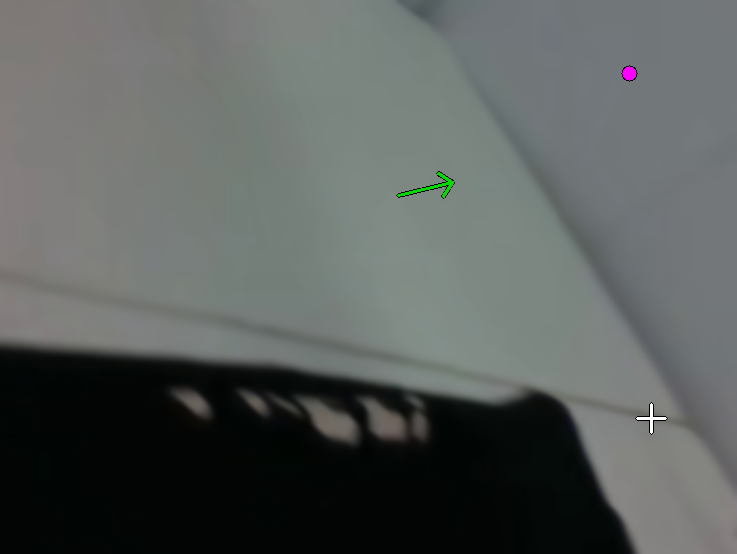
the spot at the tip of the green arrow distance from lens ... 87.5 cm
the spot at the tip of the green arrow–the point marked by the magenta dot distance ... 30.3 cm
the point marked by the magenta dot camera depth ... 105.7 cm
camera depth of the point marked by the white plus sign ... 87.5 cm
